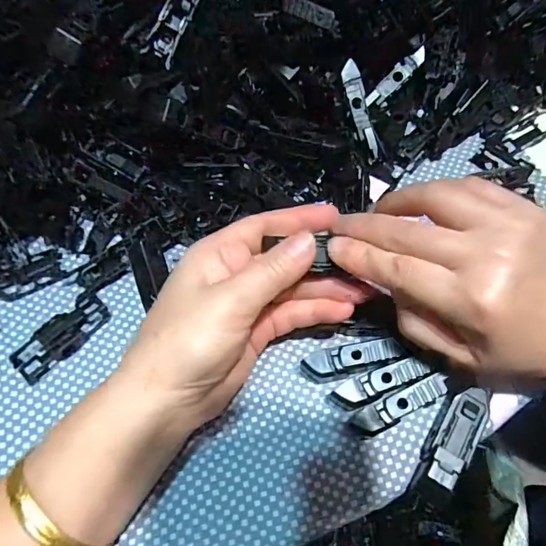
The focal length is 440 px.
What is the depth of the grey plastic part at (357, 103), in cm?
29.3
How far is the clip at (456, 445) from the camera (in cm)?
23.1
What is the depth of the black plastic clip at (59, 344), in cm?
25.7
